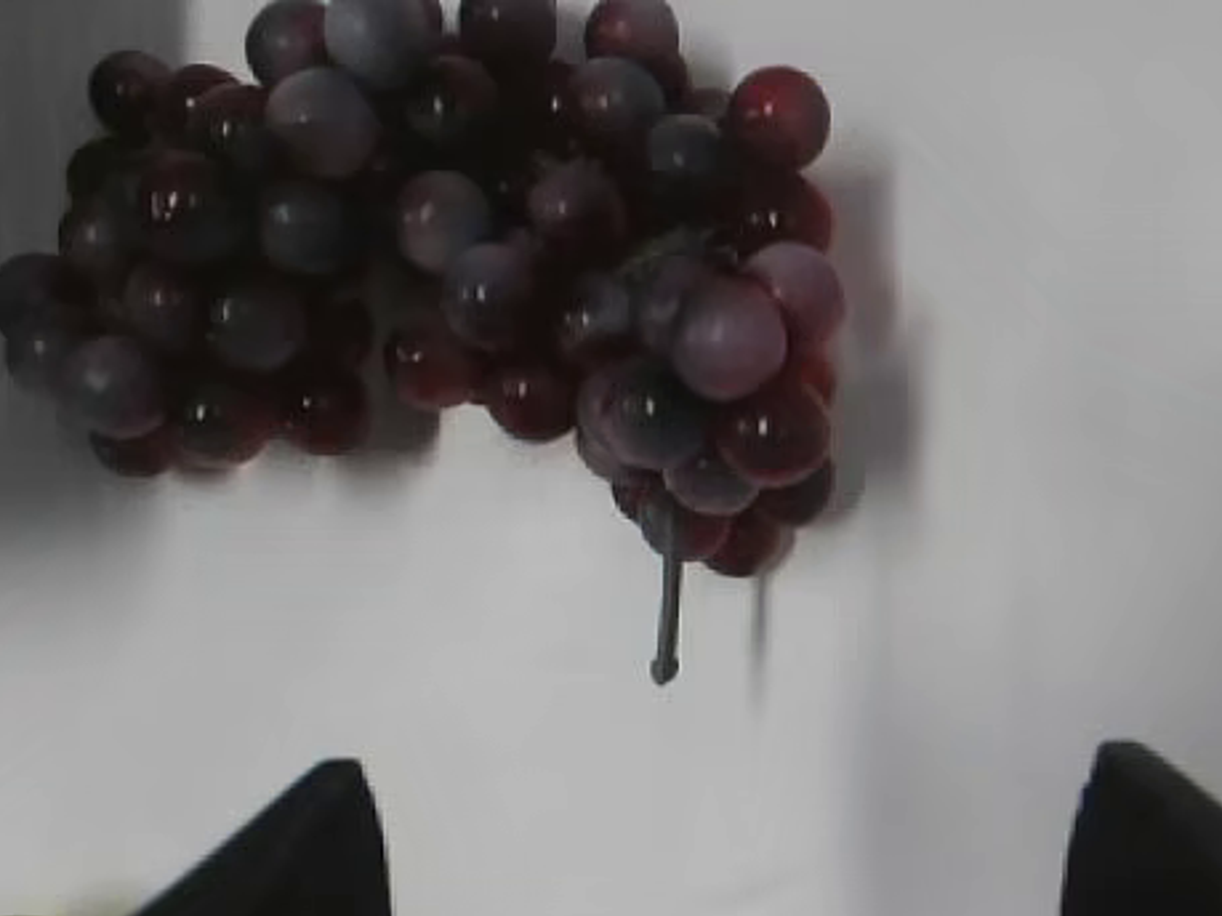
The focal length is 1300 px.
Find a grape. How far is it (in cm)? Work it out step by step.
Location: (435, 254)
Opposite edges: (399, 249), (475, 186)
Span in the image = sqrt((475 - 399)**2 + (249 - 186)**2) = 99 px
Real span ~ 1.7 cm
Distance = focal length * real span / span in the image = 1300 * 1.7 / 99 = 22.3 cm
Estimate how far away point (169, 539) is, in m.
0.284
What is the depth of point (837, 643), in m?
0.274
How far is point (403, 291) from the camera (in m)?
0.272
